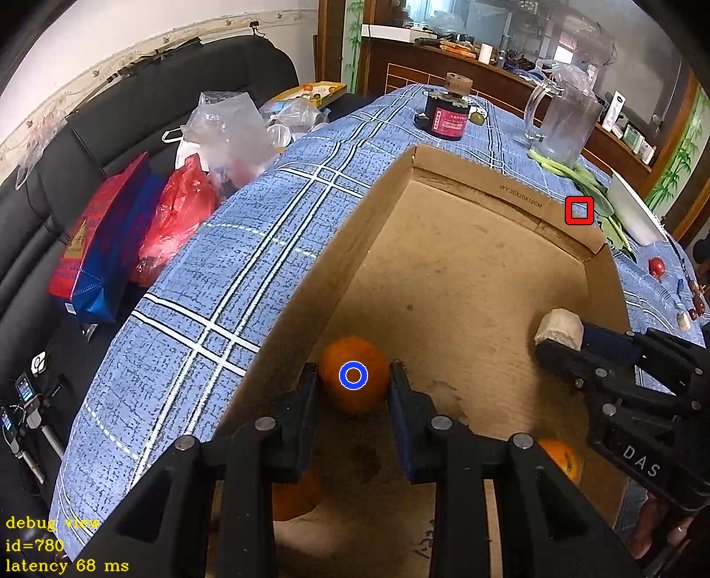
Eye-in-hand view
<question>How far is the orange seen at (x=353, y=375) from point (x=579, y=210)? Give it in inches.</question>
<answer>13.8 inches.</answer>
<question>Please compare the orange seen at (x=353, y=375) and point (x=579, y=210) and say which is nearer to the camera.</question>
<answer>The orange seen at (x=353, y=375).</answer>
